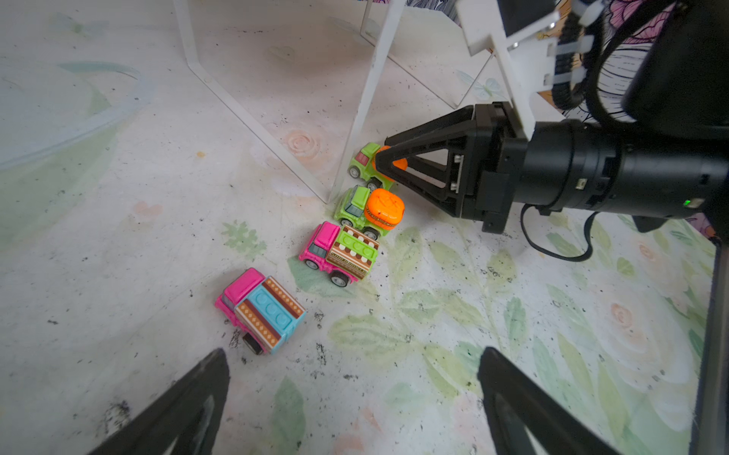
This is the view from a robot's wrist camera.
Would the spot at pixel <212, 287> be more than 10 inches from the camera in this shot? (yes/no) no
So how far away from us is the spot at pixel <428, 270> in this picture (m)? The spot at pixel <428, 270> sits about 0.220 meters away.
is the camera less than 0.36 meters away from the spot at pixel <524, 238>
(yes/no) yes
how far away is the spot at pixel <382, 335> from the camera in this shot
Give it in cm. Somewhere near 17.9 centimeters.
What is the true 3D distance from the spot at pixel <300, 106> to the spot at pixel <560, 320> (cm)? They're about 32.8 centimeters apart.
